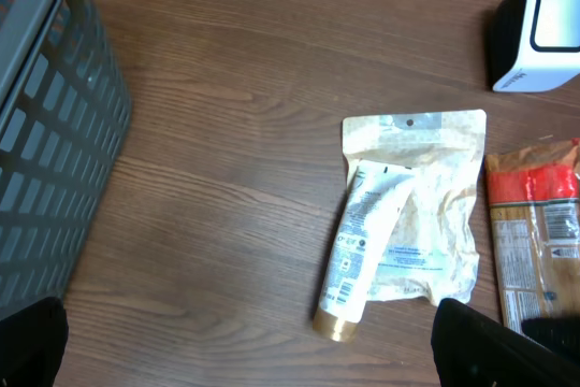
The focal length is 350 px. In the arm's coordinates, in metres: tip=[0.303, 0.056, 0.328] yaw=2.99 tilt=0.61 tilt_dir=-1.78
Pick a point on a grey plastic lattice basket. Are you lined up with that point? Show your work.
Grey plastic lattice basket: pixel (15, 102)
Spot straight below the gripper: (231, 264)
Offset right in the picture ≈ -0.123 m
Offset up in the picture ≈ 0.098 m
Picture right, in the arm's axes = (cos(yaw), sin(yaw)) = (cos(2.99), sin(2.99)) = (-0.989, 0.151)
Picture up, in the arm's axes = (-sin(yaw), cos(yaw)) = (-0.151, -0.989)
Move = offset right × picture right + offset up × picture up = -0.123 × (-0.989, 0.151) + 0.098 × (-0.151, -0.989) = (0.107, -0.115) m
New position = tip + move = (0.303, 0.056) + (0.107, -0.115) = (0.410, -0.059) m
Distance to move = √(0.107² + (-0.115)²) = 0.157 m
Lined up (within 0.02 m)? 0.157 ≥ 0.02, so no
